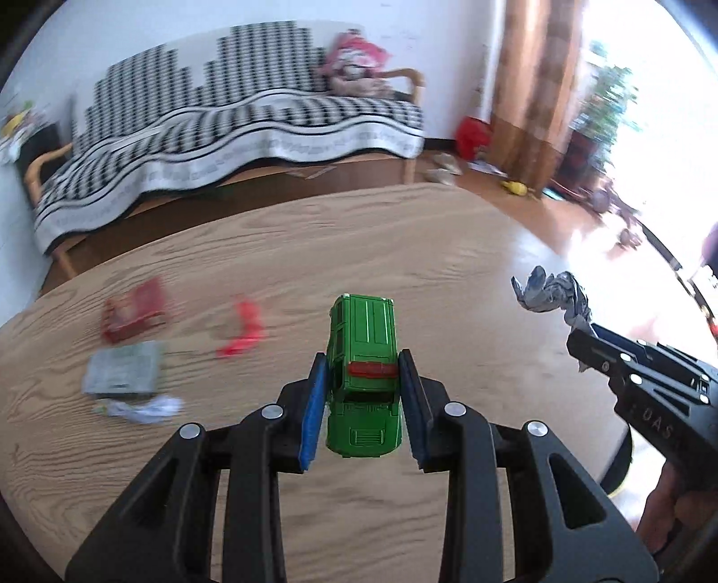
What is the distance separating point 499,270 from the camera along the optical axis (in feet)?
1.105

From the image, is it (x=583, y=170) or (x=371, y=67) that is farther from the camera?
(x=583, y=170)

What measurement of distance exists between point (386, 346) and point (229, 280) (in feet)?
0.776

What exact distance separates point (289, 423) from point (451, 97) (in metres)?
2.314

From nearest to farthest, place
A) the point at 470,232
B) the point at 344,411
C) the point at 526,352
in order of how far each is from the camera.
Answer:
the point at 344,411 < the point at 526,352 < the point at 470,232

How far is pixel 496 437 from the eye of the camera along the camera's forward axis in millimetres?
66

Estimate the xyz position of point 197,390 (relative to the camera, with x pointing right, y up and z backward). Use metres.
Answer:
(-0.143, -0.088, -0.201)

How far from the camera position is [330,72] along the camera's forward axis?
3.329 feet

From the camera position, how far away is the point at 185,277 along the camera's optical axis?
0.288 m

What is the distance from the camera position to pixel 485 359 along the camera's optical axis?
0.245 meters

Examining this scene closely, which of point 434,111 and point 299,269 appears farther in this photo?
point 434,111

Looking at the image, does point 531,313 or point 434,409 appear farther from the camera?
point 531,313

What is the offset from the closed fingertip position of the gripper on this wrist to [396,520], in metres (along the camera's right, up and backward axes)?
(0.027, -0.131, -0.016)

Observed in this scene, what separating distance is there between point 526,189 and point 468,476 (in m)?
2.099

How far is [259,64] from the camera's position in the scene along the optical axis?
92.6 centimetres

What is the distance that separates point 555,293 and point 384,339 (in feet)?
0.428

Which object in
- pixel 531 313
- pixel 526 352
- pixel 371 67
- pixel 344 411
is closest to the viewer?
pixel 344 411

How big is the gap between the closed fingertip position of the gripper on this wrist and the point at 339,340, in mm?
17

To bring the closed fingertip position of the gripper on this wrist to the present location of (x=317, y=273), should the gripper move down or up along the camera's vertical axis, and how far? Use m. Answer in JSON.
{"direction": "up", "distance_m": 0.054}

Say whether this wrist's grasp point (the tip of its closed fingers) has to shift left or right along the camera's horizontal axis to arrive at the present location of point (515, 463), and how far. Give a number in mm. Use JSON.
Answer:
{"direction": "right", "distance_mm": 45}

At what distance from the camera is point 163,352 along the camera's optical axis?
22.0 cm

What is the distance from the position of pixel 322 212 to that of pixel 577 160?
2.356 meters

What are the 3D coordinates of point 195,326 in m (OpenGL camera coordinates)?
(-0.169, -0.036, -0.246)

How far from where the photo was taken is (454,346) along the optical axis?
0.254 meters

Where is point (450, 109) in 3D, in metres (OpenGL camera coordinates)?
(0.709, 1.420, -1.738)

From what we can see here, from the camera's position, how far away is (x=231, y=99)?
3.129 feet

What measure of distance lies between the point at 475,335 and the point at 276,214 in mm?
312
